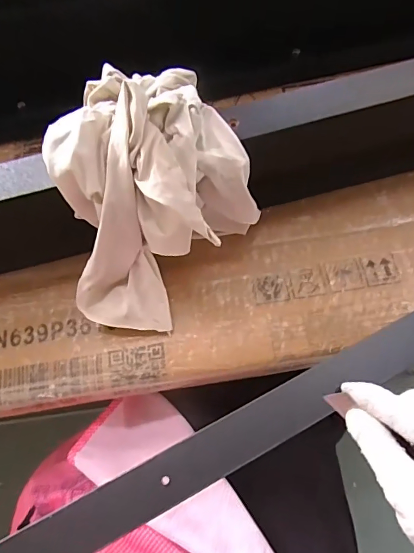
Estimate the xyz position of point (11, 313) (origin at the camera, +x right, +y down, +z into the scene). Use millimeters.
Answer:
(-193, 36, 420)

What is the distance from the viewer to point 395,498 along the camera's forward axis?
0.28m

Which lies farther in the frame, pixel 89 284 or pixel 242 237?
pixel 242 237

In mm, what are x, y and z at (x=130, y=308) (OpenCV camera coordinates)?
(-69, 29, 385)

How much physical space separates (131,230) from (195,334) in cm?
11.6

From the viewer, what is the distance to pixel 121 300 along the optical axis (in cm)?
38.6

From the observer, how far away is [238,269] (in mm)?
423

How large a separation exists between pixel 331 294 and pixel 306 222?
0.08 m

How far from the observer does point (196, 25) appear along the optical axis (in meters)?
0.45

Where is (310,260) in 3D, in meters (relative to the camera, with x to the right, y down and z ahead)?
(0.103, -0.016, 0.424)

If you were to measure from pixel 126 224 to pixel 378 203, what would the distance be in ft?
0.86

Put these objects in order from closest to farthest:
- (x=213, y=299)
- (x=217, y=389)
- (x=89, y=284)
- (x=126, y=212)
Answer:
(x=126, y=212) → (x=89, y=284) → (x=213, y=299) → (x=217, y=389)

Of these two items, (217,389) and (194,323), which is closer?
(194,323)

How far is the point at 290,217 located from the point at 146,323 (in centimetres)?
18.3

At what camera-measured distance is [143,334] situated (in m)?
0.41

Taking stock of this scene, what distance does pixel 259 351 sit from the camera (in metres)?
0.40

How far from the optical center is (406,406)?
29.8 centimetres

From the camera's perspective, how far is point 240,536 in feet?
1.25

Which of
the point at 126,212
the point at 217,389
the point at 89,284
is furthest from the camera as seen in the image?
the point at 217,389

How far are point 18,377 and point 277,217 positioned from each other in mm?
295

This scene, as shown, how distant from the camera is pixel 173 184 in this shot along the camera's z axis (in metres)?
0.31

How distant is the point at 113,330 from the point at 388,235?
0.943 ft

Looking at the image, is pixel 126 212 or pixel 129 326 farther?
pixel 129 326
